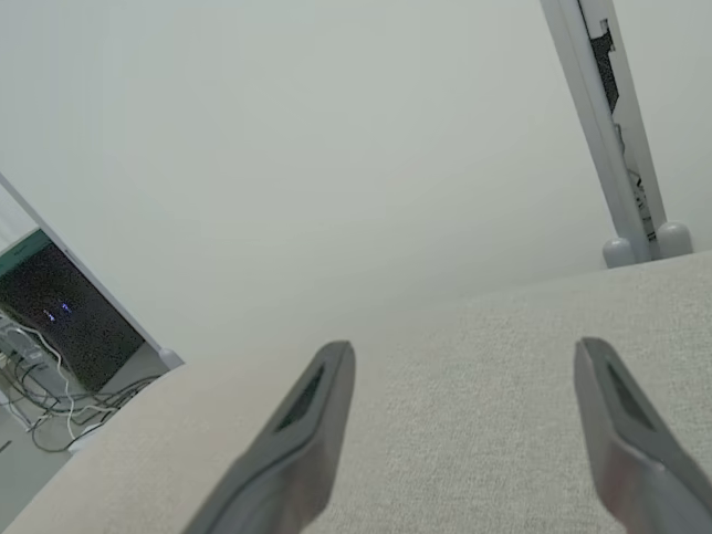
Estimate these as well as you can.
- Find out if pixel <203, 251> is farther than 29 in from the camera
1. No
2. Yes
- 2. Yes
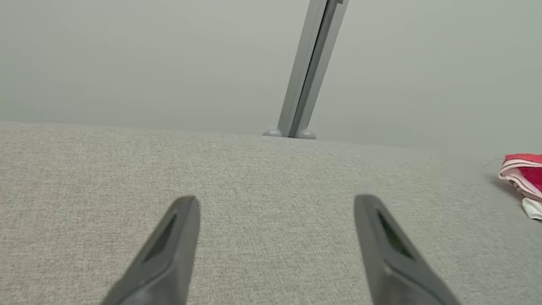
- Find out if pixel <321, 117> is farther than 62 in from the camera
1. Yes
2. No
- 2. No
